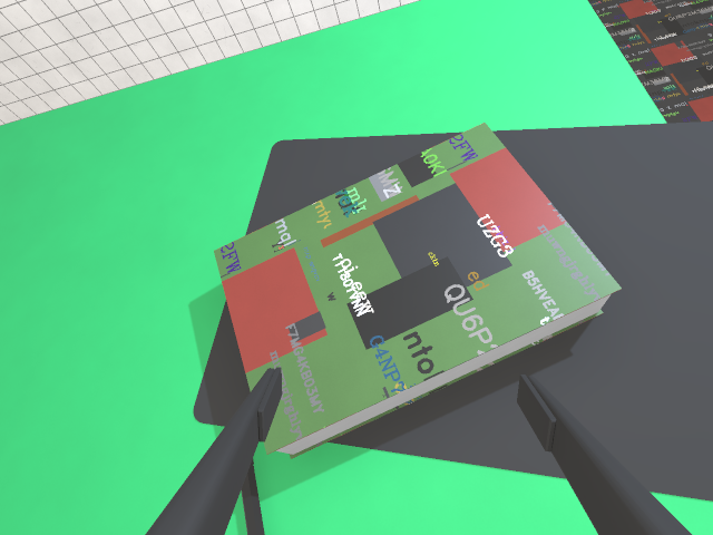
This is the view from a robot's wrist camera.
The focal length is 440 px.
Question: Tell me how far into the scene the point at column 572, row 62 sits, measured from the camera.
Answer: 324 mm

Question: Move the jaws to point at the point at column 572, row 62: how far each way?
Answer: right: 140 mm, then up: 130 mm

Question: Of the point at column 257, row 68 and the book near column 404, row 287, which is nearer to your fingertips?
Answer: the book near column 404, row 287

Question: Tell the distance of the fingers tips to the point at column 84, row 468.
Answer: 242 mm

